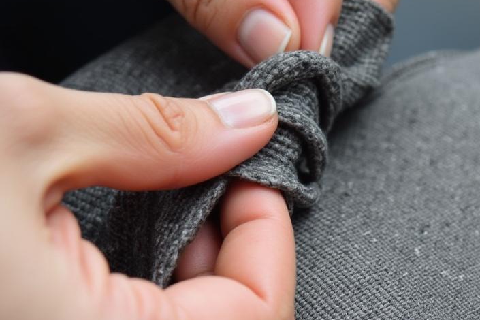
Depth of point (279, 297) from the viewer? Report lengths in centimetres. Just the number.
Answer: 28.6
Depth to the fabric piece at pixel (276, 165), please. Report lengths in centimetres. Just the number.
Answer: 30.9
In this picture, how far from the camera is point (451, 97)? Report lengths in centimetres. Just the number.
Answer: 37.4
